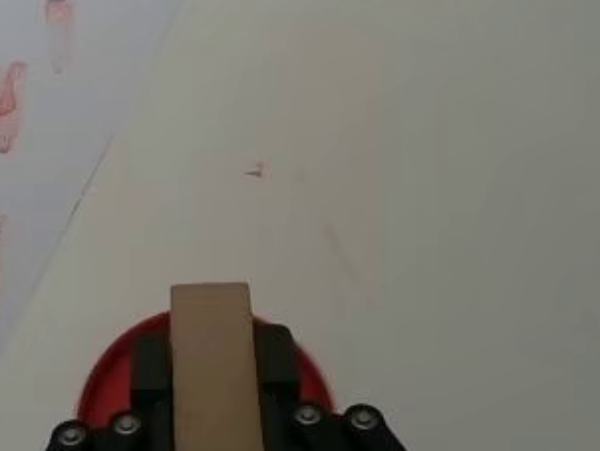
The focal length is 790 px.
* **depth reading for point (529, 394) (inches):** 9.0
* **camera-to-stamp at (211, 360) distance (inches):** 6.3
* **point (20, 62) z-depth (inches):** 10.8
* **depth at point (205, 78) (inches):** 11.0
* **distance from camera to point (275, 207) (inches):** 10.0
